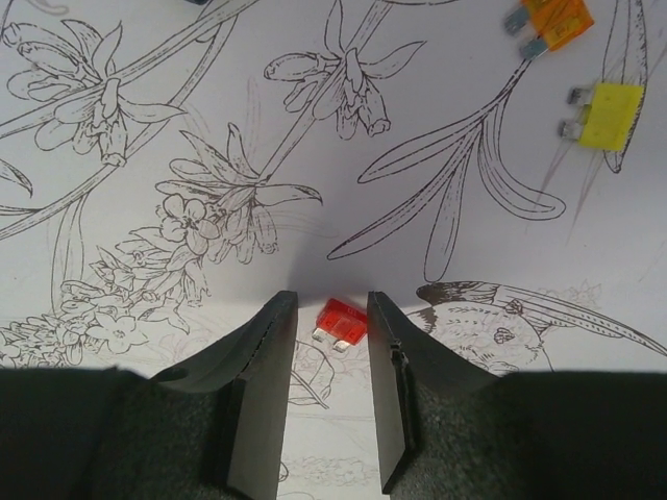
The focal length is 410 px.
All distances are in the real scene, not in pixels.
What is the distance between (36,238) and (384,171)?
0.405 feet

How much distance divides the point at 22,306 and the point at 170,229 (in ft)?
0.229

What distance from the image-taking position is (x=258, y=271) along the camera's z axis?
148mm

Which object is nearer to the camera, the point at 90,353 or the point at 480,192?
the point at 480,192

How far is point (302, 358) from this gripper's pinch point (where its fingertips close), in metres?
0.029

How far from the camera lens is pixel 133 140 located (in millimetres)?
129

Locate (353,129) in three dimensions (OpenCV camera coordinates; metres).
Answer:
(0.005, -0.038, 0.128)

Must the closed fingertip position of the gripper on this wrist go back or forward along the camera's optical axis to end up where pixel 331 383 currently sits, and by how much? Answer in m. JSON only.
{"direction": "forward", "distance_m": 0.019}

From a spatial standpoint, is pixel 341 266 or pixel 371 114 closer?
pixel 371 114

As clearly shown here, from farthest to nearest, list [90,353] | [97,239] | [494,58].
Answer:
1. [90,353]
2. [97,239]
3. [494,58]

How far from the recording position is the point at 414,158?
131 mm

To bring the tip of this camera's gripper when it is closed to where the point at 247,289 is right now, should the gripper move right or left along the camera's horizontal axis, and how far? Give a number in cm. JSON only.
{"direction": "left", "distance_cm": 2.7}

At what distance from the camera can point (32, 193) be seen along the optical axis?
0.448ft

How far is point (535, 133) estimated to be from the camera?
128 mm

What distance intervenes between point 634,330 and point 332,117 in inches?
5.52

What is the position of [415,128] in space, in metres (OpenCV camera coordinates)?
(0.024, -0.039, 0.127)

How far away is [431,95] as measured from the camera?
123mm

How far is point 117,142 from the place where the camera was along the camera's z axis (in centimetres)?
13.0

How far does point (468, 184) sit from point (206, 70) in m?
0.089

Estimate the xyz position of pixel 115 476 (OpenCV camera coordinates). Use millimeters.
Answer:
(-19, 19, 35)

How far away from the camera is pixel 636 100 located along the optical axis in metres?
0.120

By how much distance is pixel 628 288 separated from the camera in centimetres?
14.9

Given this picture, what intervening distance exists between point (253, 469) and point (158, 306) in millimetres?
96

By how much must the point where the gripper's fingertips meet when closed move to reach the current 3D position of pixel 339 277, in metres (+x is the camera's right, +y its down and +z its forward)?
(0.007, -0.009, -0.001)

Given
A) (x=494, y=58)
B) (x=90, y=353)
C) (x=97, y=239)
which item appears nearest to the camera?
(x=494, y=58)

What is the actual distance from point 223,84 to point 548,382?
0.120 m

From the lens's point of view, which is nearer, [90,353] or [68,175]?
[68,175]
